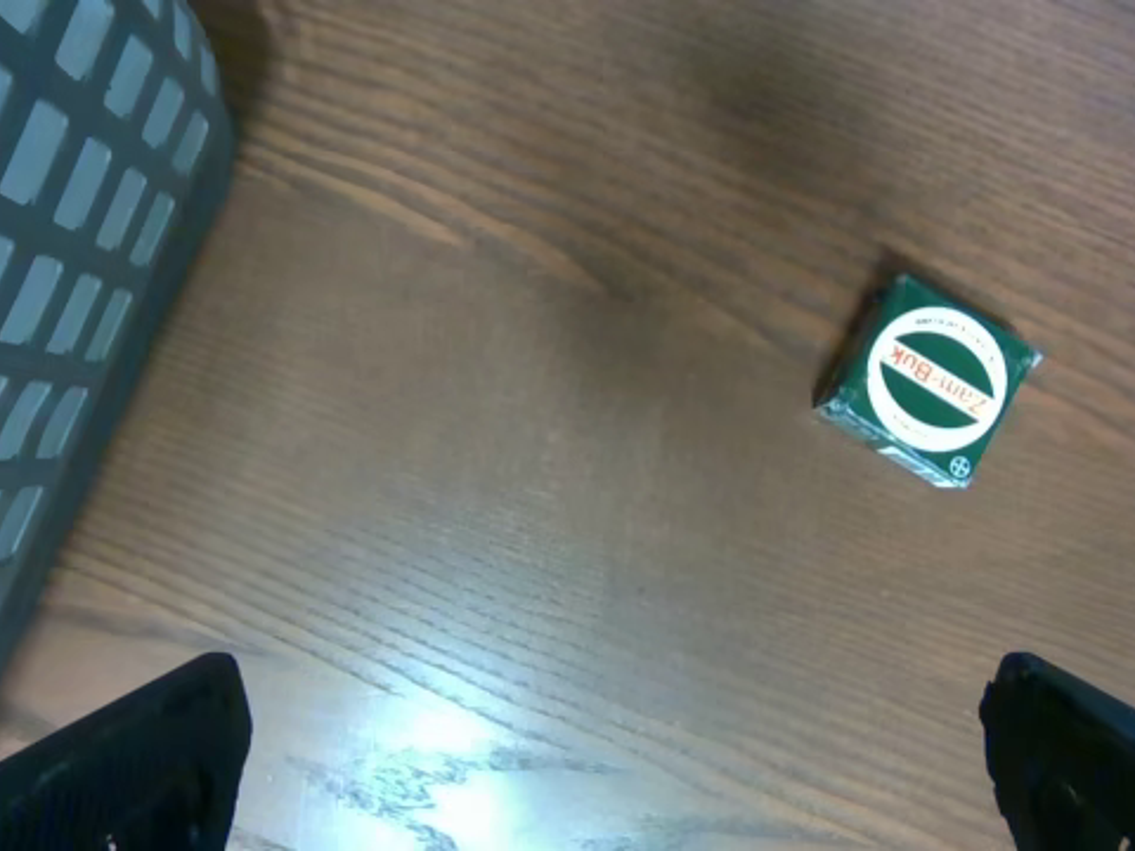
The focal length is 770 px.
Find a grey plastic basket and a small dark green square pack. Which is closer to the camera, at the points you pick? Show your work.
Grey plastic basket: pixel (43, 140), depth ≈ 19.8 cm
Small dark green square pack: pixel (937, 367), depth ≈ 29.9 cm
Compare the depths: 19.8 < 29.9
Closer: grey plastic basket
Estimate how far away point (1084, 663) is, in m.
0.317
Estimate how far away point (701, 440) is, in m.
0.320
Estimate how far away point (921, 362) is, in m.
0.298
